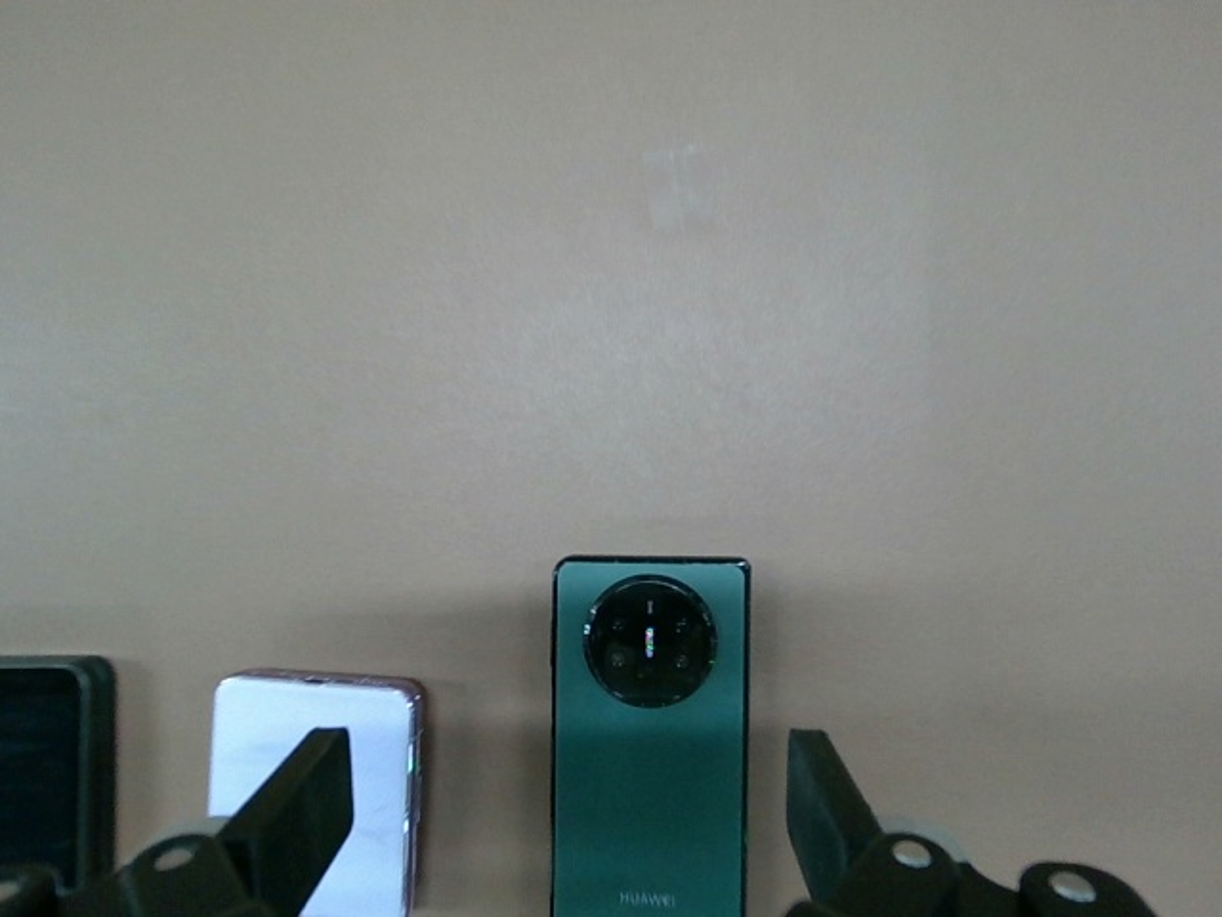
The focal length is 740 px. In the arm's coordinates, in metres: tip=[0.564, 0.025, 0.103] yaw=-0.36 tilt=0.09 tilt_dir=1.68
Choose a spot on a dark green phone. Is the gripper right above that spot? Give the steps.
Dark green phone: pixel (646, 629)
Spot straight below the gripper: (597, 648)
Offset right in the image ≈ 0.016 m
Offset up in the image ≈ 0.006 m
Image right, in the arm's axes = (cos(yaw), sin(yaw)) = (cos(-0.36), sin(-0.36)) = (0.936, -0.352)
Image up, in the arm's axes = (-sin(yaw), cos(yaw)) = (0.352, 0.936)
Move = offset right × image right + offset up × image up = 0.016 × (0.936, -0.352) + 0.006 × (0.352, 0.936) = (0.017, 0.000) m
Goal = tip + move = (0.564, 0.025) + (0.017, 0.000) = (0.581, 0.025) m
Length of the move = √(0.017² + 0.000²) = 0.017 m
Lined up (within 0.02 m)? 0.017 < 0.02, so yes
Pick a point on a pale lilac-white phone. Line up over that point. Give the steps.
Pale lilac-white phone: pixel (264, 707)
Spot straight below the gripper: (597, 648)
Offset right in the image ≈ -0.122 m
Offset up in the image ≈ -0.023 m
Image right, in the arm's axes = (cos(yaw), sin(yaw)) = (cos(-0.36), sin(-0.36)) = (0.936, -0.352)
Image up, in the arm's axes = (-sin(yaw), cos(yaw)) = (0.352, 0.936)
Move = offset right × image right + offset up × image up = -0.122 × (0.936, -0.352) + (-0.023) × (0.352, 0.936) = (-0.122, 0.021) m
Goal = tip + move = (0.564, 0.025) + (-0.122, 0.021) = (0.442, 0.046) m
Length of the move = √((-0.122)² + 0.021²) = 0.124 m
Lined up to begin with (within 0.02 m)? 0.124 ≥ 0.02, so no
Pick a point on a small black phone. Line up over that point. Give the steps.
Small black phone: pixel (58, 698)
Spot straight below the gripper: (597, 648)
Offset right in the image ≈ -0.199 m
Offset up in the image ≈ -0.020 m
Image right, in the arm's axes = (cos(yaw), sin(yaw)) = (cos(-0.36), sin(-0.36)) = (0.936, -0.352)
Image up, in the arm's axes = (-sin(yaw), cos(yaw)) = (0.352, 0.936)
Move = offset right × image right + offset up × image up = -0.199 × (0.936, -0.352) + (-0.020) × (0.352, 0.936) = (-0.193, 0.051) m
Goal = tip + move = (0.564, 0.025) + (-0.193, 0.051) = (0.371, 0.076) m
Length of the move = √((-0.193)² + 0.051²) = 0.200 m
Lined up to begin with (within 0.02 m)? 0.200 ≥ 0.02, so no
